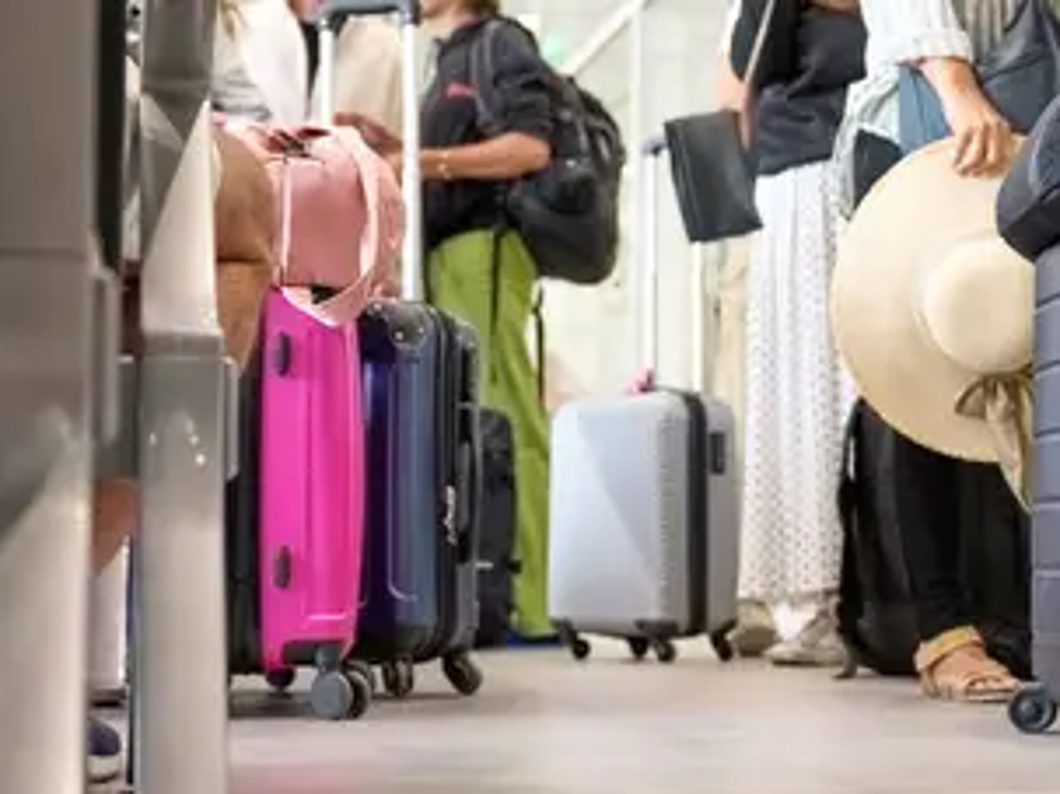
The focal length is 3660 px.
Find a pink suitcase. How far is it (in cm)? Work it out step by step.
Location: (299, 508)
Opposite edges: (281, 292), (320, 715)
Size in pixels = sqrt((320 - 281)^2 + (715 - 292)^2) = 425 px
True size: about 55.2 cm
Depth = focal length * true size / size in pixels = 3660 * 55.2 / 425 = 475.4 cm
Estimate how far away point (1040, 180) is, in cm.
421.8
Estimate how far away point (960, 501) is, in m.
5.522
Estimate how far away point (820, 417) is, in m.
6.434
